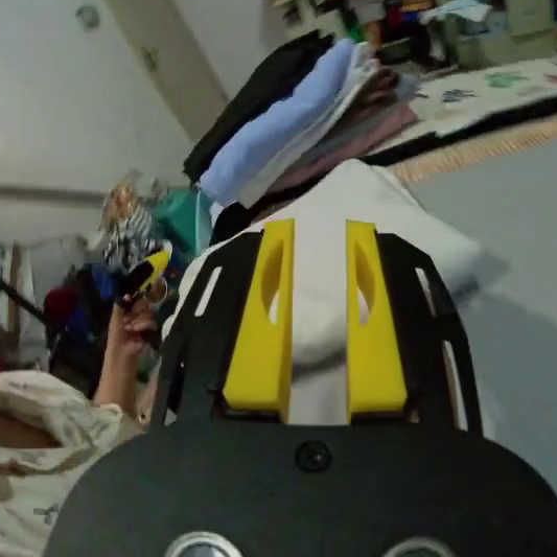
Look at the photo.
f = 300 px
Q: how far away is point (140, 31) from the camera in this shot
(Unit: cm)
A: About 238.1 centimeters
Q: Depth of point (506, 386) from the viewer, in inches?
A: About 10.0 inches
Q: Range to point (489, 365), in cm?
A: About 27.7 centimeters
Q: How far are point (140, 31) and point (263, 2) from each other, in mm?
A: About 1609 millimeters
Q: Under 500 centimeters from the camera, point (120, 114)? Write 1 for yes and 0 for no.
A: 1
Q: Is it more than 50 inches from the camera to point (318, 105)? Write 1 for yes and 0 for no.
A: 0
